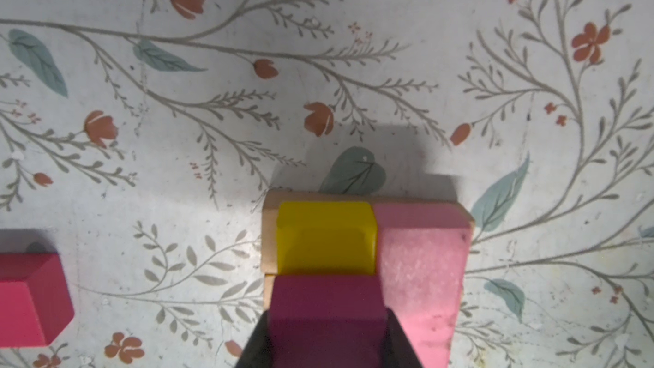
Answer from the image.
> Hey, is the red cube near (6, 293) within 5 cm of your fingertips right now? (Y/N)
N.
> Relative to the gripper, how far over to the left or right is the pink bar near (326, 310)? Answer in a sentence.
In the left-right direction, the pink bar near (326, 310) is displaced from the claw by 0.1 cm to the right.
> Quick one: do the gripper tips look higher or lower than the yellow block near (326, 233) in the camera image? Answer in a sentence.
In the camera image, the gripper tips appear lower than the yellow block near (326, 233).
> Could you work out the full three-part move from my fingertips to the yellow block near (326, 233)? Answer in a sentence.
I can touch the yellow block near (326, 233) with my fingertips by moving 0.1 cm to the right, 2.6 cm up and 1.1 cm forward.
